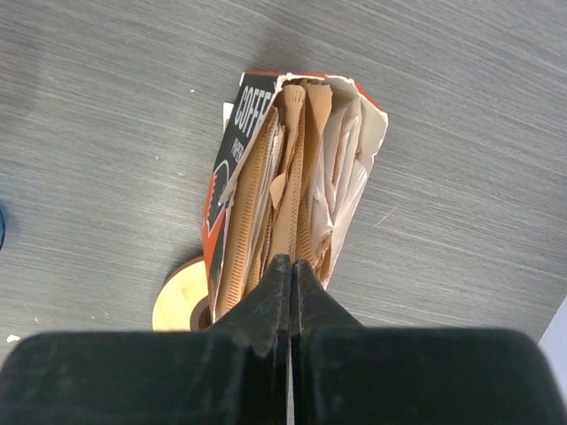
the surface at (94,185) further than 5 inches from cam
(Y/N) Y
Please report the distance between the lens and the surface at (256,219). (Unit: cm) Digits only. 17.8
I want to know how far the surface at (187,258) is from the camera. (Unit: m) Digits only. 0.330
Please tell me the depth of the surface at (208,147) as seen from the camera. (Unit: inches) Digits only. 11.9
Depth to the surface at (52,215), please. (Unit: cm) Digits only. 30.4
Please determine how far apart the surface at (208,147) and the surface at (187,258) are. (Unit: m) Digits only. 0.097
